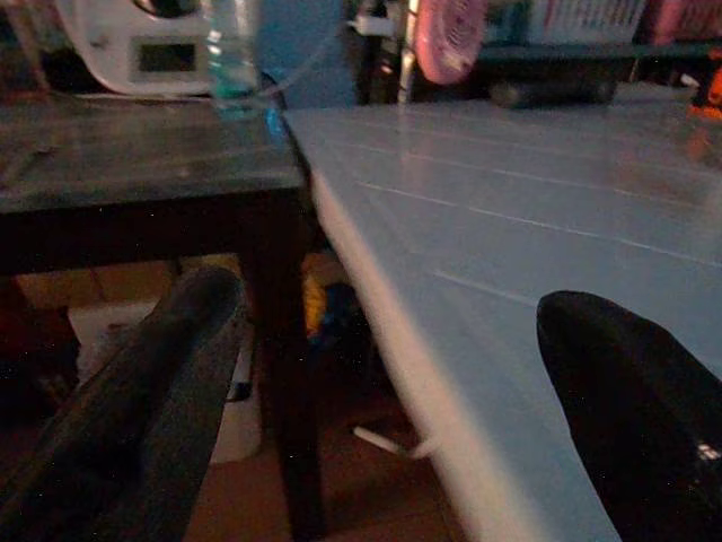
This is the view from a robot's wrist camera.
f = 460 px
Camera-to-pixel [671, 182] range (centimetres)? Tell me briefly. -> Measured from the camera, pixel [671, 182] is 38.8 centimeters away.
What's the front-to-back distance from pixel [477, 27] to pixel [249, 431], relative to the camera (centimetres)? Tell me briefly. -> The extra depth of pixel [249, 431] over pixel [477, 27] is 25.8 centimeters.
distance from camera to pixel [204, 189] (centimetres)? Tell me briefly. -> Judging by eye, pixel [204, 189] is 41.3 centimeters from the camera.
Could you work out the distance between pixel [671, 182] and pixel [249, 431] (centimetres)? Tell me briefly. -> Pixel [671, 182] and pixel [249, 431] are 82.1 centimeters apart.
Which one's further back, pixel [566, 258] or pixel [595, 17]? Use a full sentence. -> Between pixel [566, 258] and pixel [595, 17], the object deeper in the scene is pixel [595, 17].
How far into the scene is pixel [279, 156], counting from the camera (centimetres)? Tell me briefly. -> The distance between the lens and pixel [279, 156] is 47.2 centimeters.
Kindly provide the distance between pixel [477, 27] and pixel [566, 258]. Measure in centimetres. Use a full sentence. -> A straight line from pixel [477, 27] to pixel [566, 258] would be 51.3 centimeters long.
